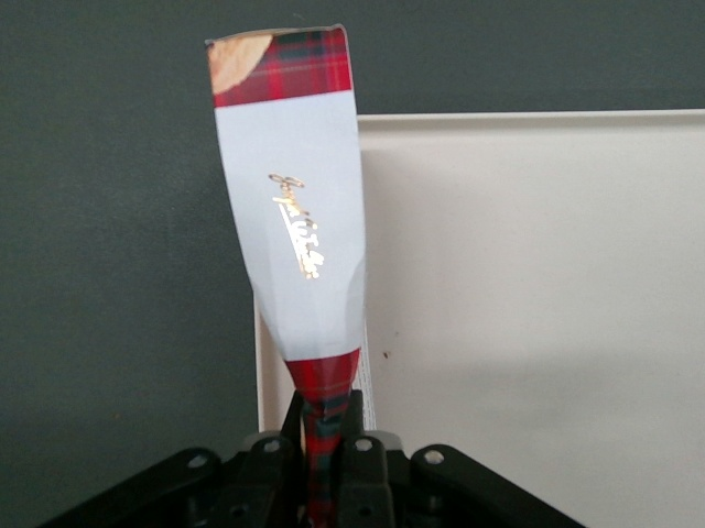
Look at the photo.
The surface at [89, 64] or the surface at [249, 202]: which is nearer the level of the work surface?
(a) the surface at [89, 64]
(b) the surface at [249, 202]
(a)
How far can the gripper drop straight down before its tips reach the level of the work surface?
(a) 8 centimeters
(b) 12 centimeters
(a)
